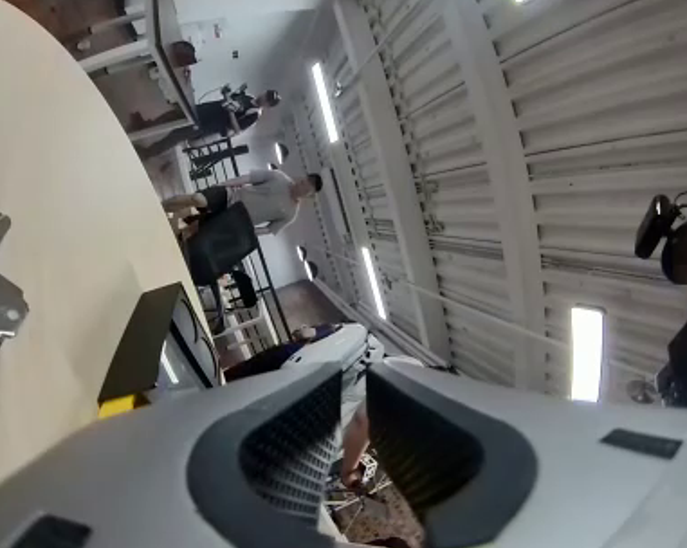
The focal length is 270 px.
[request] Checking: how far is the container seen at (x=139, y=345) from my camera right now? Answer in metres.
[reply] 0.310 m.
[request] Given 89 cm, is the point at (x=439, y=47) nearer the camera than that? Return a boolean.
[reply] False
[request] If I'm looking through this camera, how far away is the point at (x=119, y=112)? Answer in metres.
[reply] 1.872 m.
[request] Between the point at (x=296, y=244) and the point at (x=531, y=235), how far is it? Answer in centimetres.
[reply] 300.6 cm.
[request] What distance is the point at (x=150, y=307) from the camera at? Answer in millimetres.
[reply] 385 mm.
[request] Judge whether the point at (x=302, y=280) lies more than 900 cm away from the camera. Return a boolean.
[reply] False
